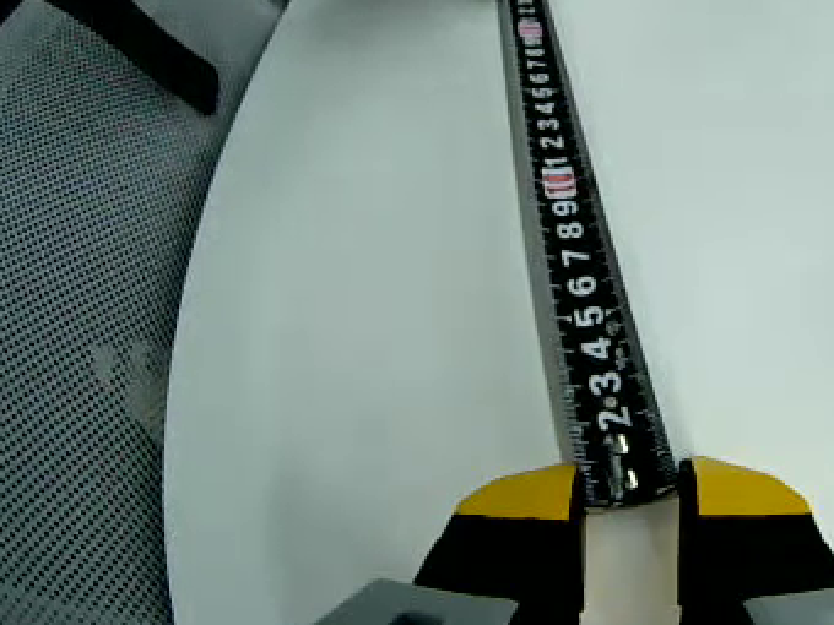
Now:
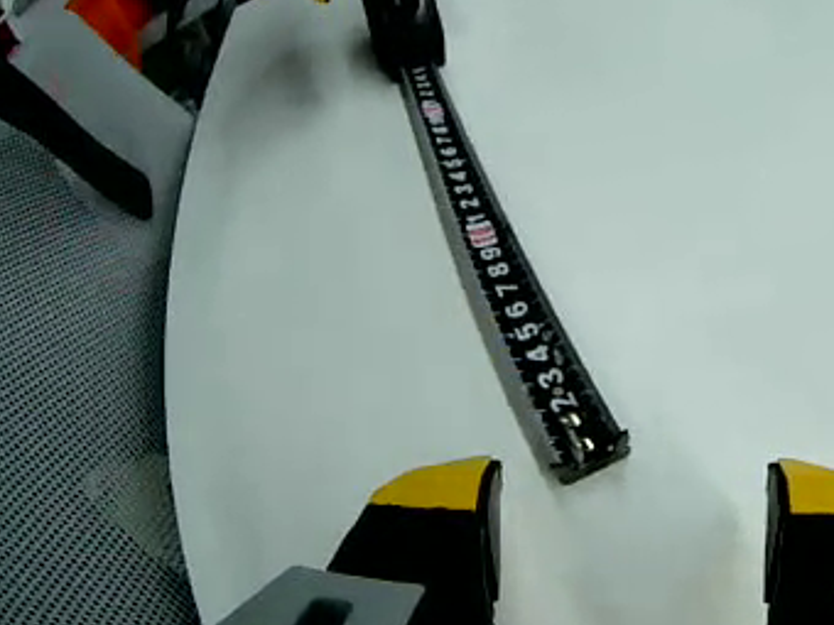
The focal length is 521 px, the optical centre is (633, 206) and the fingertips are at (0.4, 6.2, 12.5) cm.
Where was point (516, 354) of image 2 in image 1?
[569, 343]
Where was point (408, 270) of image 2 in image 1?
[466, 212]
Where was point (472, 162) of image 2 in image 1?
[564, 95]
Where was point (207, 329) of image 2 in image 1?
[241, 242]
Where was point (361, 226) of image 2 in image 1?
[426, 154]
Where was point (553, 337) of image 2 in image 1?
[619, 331]
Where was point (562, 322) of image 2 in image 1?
[633, 310]
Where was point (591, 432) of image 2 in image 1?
[638, 465]
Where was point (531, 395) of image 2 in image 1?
[575, 400]
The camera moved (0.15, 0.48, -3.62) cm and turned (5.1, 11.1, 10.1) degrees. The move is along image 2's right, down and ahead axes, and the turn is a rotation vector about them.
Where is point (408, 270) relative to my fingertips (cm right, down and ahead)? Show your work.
Same point in image 1: (466, 212)
Lens distortion: too large to triangulate
Depth ≈ 20.6 cm
Right of the camera ≈ -9.6 cm
Down from the camera ≈ 2.7 cm
From the fingertips = (right, down, depth) - fingertips = (-9.6, 2.7, 20.6) - (0.4, 6.2, 12.5) = (-10.0, -3.5, 8.1) cm
Between the fingers? no
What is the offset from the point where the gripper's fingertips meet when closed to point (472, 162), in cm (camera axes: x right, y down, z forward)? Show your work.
Same point in image 1: (564, 95)
Lens distortion: too large to triangulate
Depth ≈ 23.4 cm
Right of the camera ≈ -7.5 cm
Down from the camera ≈ -2.0 cm
From the fingertips = (right, down, depth) - fingertips = (-7.5, -2.0, 23.4) - (0.4, 6.2, 12.5) = (-7.9, -8.2, 10.9) cm
Between the fingers? no
